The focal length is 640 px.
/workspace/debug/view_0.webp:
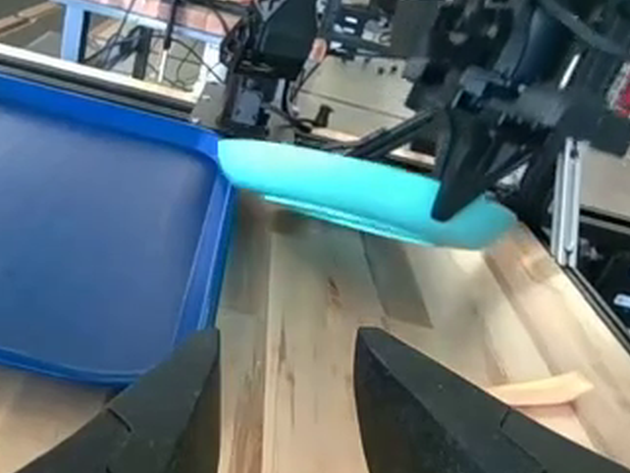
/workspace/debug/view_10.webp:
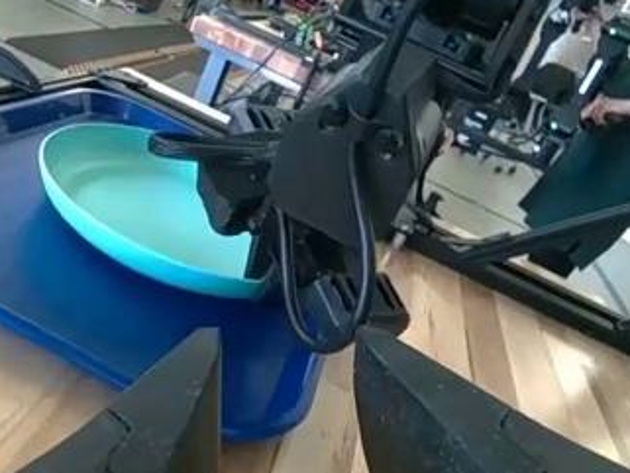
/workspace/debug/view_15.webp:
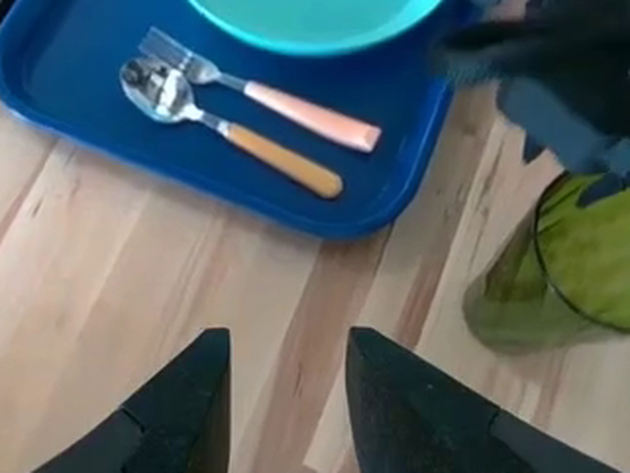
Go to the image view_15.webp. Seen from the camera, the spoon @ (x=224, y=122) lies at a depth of 49.3 cm.
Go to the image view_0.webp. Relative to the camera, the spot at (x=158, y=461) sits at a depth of 6.0 cm.
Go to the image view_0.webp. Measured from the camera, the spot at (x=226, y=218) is 52.9 cm away.
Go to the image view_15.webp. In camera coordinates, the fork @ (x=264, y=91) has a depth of 50.3 cm.
